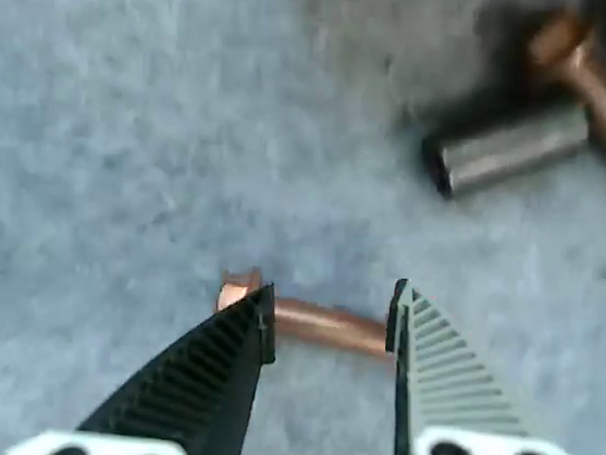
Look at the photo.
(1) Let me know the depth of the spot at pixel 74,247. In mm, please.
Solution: Close to 129 mm.
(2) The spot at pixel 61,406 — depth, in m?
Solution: 0.140 m from the camera.
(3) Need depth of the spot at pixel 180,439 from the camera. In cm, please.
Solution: Somewhere near 8.1 cm.
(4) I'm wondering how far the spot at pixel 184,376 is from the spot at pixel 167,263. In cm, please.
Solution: Close to 4.2 cm.
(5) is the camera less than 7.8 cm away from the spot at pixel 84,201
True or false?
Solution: False.
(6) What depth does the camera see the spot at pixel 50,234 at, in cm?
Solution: Maybe 12.9 cm.
